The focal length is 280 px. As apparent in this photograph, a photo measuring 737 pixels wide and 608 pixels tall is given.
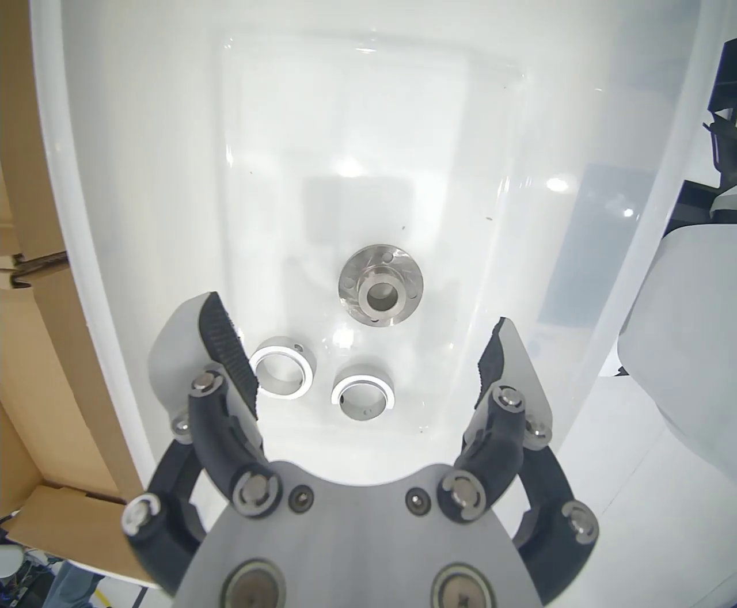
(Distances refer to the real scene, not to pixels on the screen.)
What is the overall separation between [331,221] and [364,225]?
21 millimetres

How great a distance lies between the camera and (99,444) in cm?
17.2

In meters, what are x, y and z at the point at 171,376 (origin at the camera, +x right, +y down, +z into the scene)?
(-0.057, 0.021, 0.081)

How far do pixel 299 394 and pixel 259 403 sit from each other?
44 millimetres

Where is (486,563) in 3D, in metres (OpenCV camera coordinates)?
(0.024, 0.048, 0.048)

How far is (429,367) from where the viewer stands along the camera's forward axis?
214 mm

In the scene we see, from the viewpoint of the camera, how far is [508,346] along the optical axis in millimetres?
105

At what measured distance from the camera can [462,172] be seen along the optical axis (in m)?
0.162

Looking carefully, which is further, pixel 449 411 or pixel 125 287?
pixel 449 411

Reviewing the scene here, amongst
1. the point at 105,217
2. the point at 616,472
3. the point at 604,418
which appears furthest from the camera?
the point at 616,472

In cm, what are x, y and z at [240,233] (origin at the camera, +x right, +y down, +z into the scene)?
(-7.8, -4.9, 17.9)

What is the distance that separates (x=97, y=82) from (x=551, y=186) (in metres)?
0.280

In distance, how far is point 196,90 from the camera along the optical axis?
0.149m

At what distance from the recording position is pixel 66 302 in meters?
0.147

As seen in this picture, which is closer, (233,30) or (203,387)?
(203,387)

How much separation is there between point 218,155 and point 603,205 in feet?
0.783

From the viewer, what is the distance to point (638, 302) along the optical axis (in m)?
0.237

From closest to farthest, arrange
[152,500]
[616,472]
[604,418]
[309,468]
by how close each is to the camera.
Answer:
1. [152,500]
2. [309,468]
3. [604,418]
4. [616,472]

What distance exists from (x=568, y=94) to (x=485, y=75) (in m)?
0.049

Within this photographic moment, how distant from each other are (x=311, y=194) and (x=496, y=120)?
11.5 cm

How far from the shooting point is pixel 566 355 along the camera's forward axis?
0.204m

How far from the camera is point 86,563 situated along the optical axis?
0.779 feet
